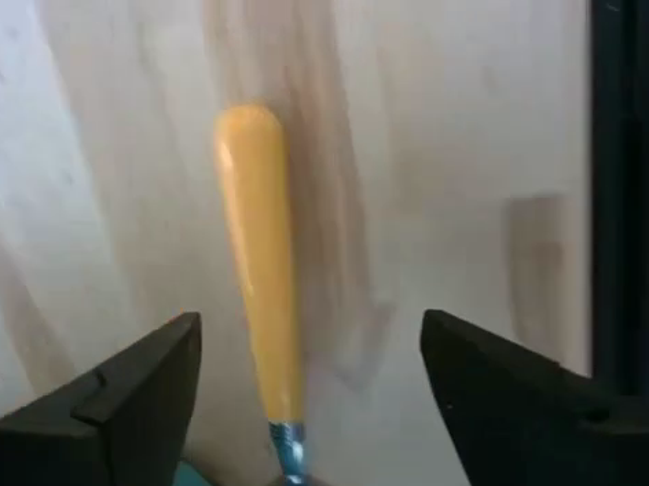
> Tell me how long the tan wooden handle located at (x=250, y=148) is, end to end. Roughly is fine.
10 centimetres
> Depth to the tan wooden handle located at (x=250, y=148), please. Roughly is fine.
12 centimetres
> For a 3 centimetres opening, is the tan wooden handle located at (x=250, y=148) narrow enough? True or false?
True
